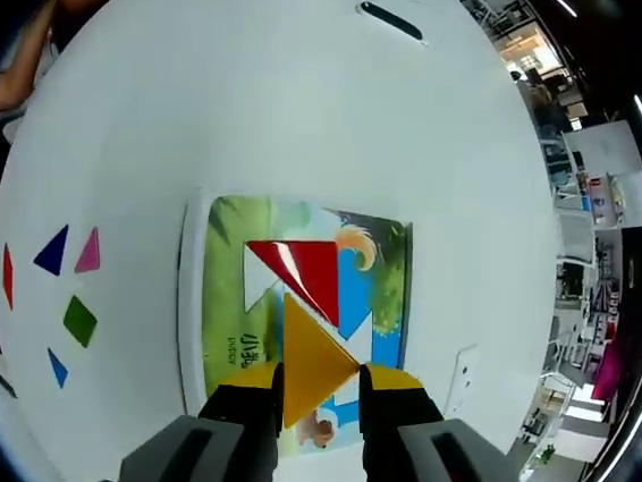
Which object, pixel 420,272 or the printed pattern sheet seen at 218,309, has more distance to the camera?
A) the printed pattern sheet seen at 218,309
B) pixel 420,272
B)
Camera distance of pixel 338,429?
A) 0.31m
B) 0.15m
B)
Camera-to-pixel 317,233 range?
A) 0.09m
B) 0.16m
C) 0.05m
D) 0.03m
B)
How far from the camera would you say the smooth white table seen at 295,103 is?
A) 0.30m
B) 0.19m
B)
